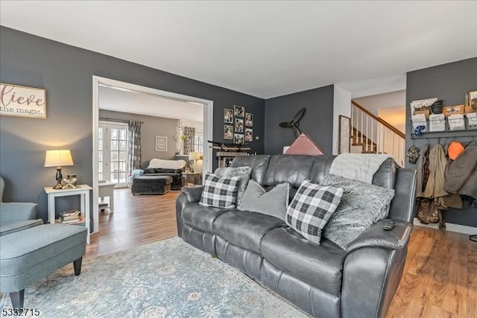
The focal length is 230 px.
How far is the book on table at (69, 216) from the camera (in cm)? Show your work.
Opposite edges: (59, 216), (80, 216)
Real size ≈ 25.1 cm
Size in pixels = 80 − 59 = 21 px
Distance from the camera = focal length × real size ÷ size in pixels = 230 × 25.1 ÷ 21 = 274.9 cm
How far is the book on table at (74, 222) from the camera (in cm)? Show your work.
Opposite edges: (56, 220), (84, 220)
Real size ≈ 33.5 cm
Size in pixels = 84 − 56 = 28 px
Distance from the camera = focal length × real size ÷ size in pixels = 230 × 33.5 ÷ 28 = 275.2 cm
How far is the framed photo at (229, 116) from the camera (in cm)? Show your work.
Opposite edges: (228, 108), (228, 123)
Real size ≈ 32.8 cm
Size in pixels = 123 − 108 = 15 px
Distance from the camera = focal length × real size ÷ size in pixels = 230 × 32.8 ÷ 15 = 502.9 cm
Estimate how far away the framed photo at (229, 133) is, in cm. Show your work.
Opposite edges: (228, 124), (228, 139)
Real size ≈ 32.3 cm
Size in pixels = 139 − 124 = 15 px
Distance from the camera = focal length × real size ÷ size in pixels = 230 × 32.3 ÷ 15 = 495.3 cm
